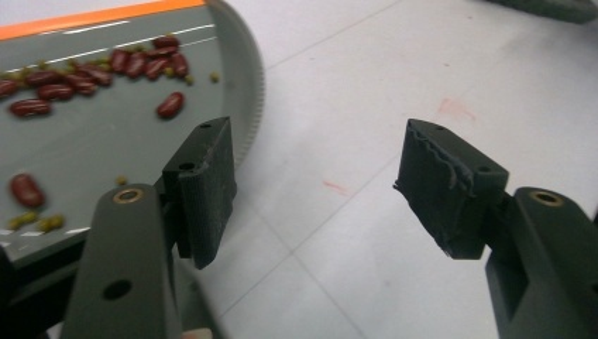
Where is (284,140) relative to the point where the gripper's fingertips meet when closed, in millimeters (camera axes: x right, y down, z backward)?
(-13, -11, -61)

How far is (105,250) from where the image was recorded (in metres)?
0.059

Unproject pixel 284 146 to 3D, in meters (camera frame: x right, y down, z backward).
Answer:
(-0.008, -0.013, -0.166)

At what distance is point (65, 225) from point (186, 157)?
0.086 metres

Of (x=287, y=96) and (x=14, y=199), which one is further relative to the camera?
(x=287, y=96)

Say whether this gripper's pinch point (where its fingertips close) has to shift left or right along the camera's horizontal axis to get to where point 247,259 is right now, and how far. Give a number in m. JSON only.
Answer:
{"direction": "left", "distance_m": 0.028}

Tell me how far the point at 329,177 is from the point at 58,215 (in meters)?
0.124

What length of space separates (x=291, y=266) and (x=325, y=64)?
13.1cm

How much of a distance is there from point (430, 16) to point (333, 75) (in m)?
0.121

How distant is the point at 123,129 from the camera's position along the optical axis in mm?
152

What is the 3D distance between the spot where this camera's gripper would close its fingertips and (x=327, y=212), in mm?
54

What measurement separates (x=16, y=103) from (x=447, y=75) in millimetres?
258

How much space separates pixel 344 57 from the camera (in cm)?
20.8

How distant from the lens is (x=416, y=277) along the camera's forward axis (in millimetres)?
149

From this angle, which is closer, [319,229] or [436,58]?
[319,229]

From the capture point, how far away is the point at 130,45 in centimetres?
17.5

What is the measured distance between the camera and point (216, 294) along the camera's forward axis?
127mm

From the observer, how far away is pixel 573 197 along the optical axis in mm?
195

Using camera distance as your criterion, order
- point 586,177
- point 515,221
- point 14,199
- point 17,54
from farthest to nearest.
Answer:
1. point 586,177
2. point 17,54
3. point 14,199
4. point 515,221

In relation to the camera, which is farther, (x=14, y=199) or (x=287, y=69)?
(x=287, y=69)

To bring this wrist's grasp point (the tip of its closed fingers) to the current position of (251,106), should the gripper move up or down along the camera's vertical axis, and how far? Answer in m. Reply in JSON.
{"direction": "up", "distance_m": 0.031}

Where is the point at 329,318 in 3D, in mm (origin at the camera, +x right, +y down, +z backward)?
(13, 64, -132)

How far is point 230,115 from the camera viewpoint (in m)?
0.168

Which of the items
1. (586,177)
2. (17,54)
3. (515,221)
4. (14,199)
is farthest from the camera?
(586,177)

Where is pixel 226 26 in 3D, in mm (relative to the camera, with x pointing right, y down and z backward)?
(-47, -93, -198)

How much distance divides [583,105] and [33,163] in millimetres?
365

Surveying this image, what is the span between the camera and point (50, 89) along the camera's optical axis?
0.150 m
